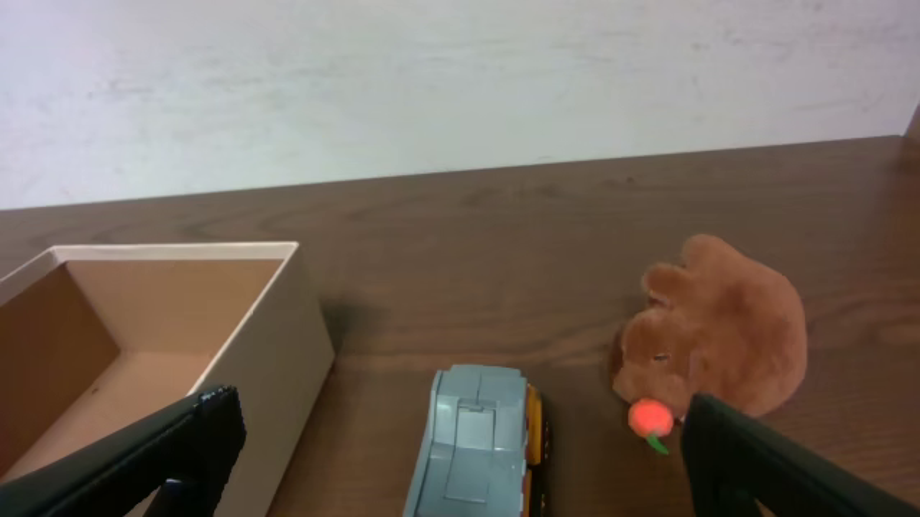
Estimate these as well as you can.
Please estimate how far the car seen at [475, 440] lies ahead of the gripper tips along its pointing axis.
Something like 3.2 in.
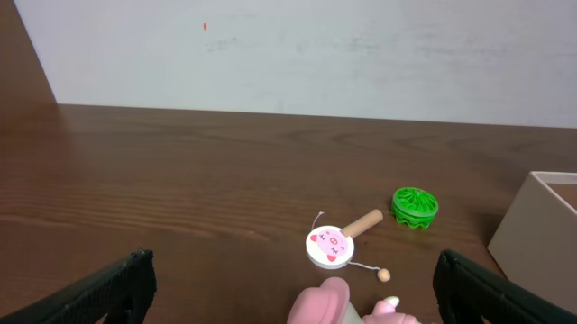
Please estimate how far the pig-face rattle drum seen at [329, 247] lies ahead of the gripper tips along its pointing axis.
Something like 6.3 in.
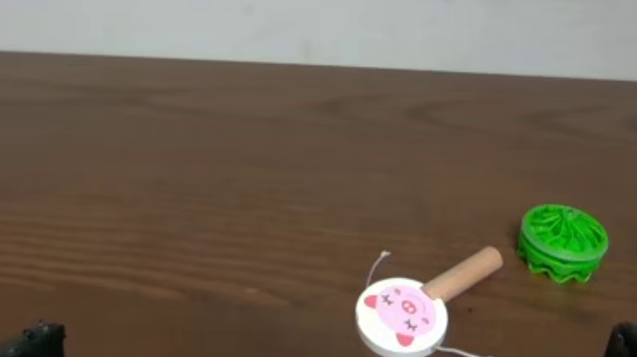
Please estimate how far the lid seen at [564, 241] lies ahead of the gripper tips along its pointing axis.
Something like 8.3 in.
